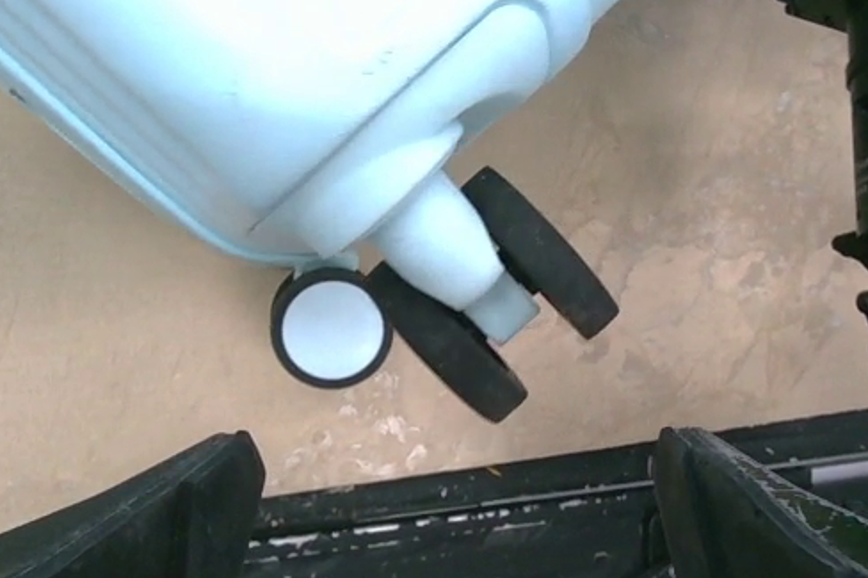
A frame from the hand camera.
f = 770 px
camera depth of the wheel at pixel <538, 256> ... 0.191m
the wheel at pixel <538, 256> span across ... 0.015m
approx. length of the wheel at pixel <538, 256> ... 0.051m
